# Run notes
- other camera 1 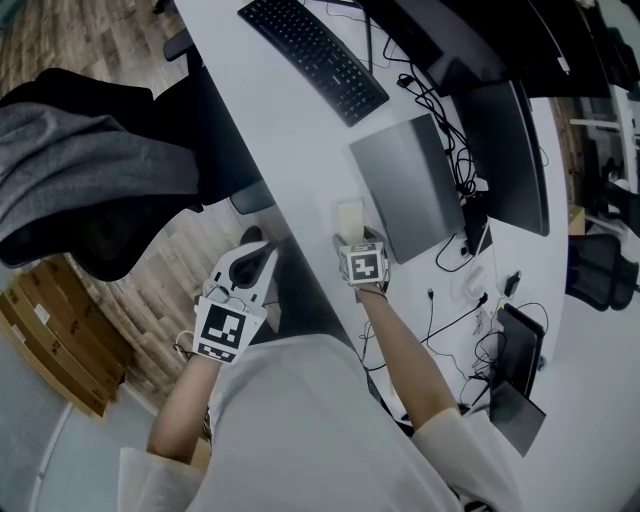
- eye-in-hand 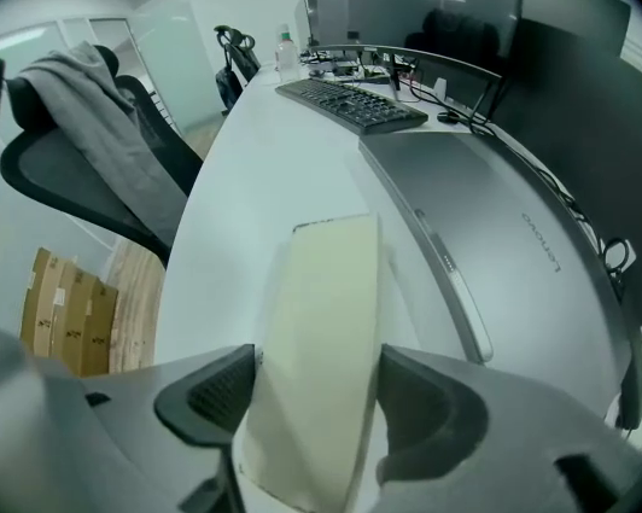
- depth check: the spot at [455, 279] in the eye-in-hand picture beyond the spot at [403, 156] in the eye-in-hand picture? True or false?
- false
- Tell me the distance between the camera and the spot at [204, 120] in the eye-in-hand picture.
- Close to 2478 mm.
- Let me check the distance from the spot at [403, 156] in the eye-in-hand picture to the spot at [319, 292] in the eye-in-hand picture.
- Roughly 166 mm in a straight line.
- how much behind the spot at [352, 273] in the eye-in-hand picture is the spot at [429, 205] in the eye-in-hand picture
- I'd say 35 mm.
